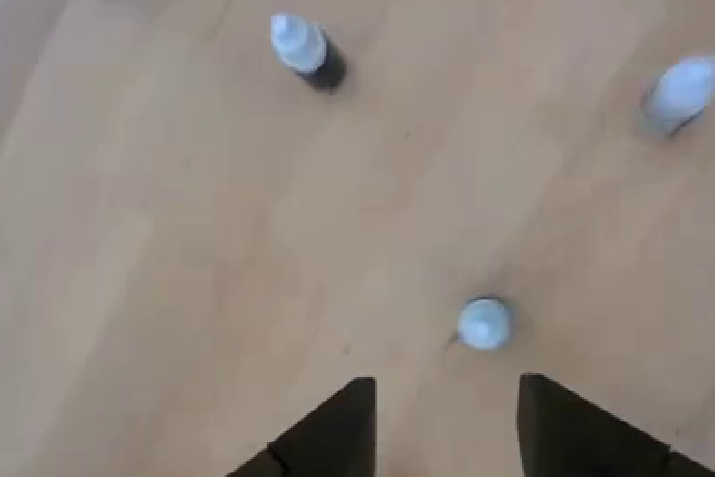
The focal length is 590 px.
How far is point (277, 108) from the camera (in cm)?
25.2
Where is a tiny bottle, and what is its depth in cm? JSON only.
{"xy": [308, 55], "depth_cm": 21.1}
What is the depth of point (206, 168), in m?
0.262
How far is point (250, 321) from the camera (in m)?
0.262
